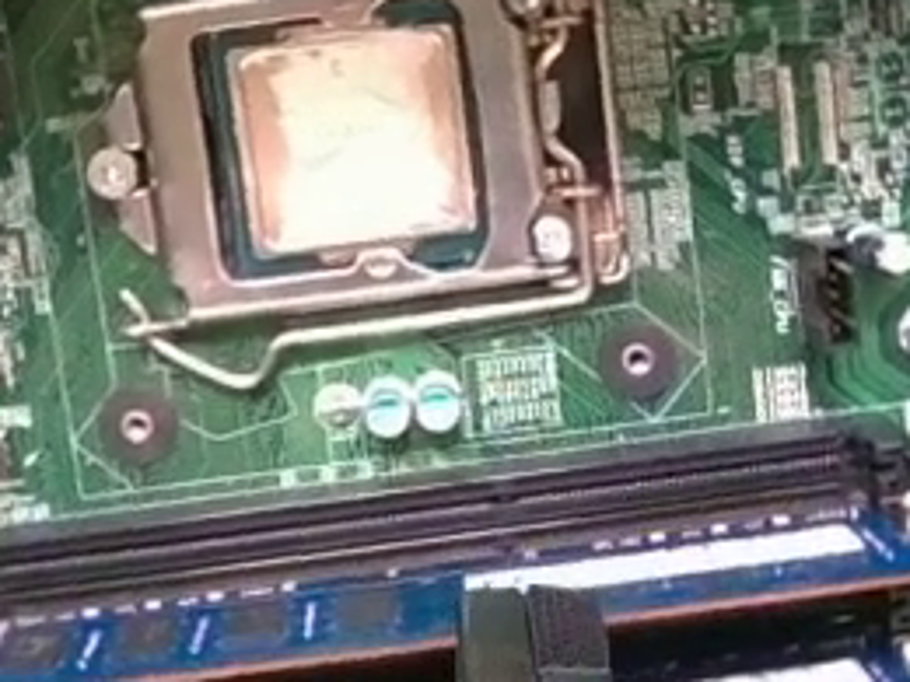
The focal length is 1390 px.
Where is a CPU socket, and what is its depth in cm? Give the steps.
Pixel: (348, 159)
Edges: (118, 210), (612, 126)
Span in the image = sqrt((612 - 118)^2 + (210 - 126)^2) = 501 px
Real span ≈ 7.3 cm
Distance = focal length * real span / span in the image = 1390 * 7.3 / 501 = 20.3 cm
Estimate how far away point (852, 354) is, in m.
0.208
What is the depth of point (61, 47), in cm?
20.0
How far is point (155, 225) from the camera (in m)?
0.200
